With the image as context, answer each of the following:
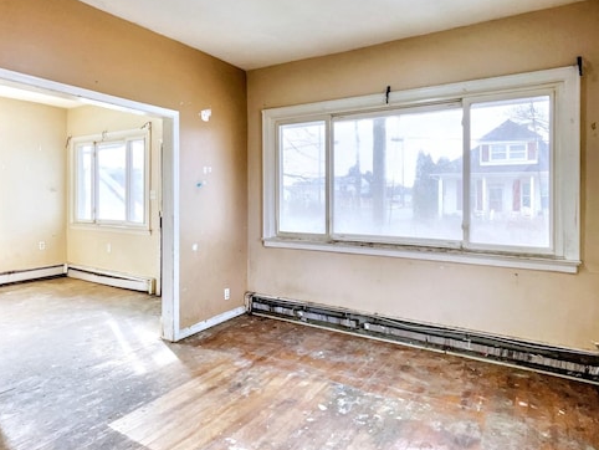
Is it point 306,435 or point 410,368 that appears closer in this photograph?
point 306,435

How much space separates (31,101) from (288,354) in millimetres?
5372

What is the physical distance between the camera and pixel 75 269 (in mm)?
6111

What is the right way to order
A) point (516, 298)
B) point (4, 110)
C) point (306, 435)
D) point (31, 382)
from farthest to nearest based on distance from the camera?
point (4, 110)
point (516, 298)
point (31, 382)
point (306, 435)

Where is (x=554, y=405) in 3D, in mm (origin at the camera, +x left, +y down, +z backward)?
(-1576, 1115, -2666)

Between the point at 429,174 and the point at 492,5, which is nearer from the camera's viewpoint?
the point at 492,5

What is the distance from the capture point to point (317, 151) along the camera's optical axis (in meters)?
4.12

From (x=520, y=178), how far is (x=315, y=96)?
200cm

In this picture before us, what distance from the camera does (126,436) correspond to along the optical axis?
217cm

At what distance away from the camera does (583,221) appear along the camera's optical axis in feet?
9.86

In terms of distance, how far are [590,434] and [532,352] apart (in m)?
0.88

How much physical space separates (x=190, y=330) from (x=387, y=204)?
7.22ft

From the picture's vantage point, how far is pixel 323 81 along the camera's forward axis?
3.97m

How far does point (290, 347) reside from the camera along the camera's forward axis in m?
3.55

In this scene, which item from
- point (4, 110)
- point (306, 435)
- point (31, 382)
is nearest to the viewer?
point (306, 435)

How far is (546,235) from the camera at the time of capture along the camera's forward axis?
10.3ft

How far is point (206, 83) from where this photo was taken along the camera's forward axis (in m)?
3.83

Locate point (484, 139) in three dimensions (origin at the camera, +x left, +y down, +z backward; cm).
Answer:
(-149, -70, -330)

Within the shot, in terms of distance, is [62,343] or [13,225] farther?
[13,225]

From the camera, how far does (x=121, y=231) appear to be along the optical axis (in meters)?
5.57

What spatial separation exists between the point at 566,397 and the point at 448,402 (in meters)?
0.79

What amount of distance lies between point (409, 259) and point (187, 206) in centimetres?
211

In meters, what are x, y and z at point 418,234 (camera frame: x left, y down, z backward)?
(-1.05, 0.08, -3.64)
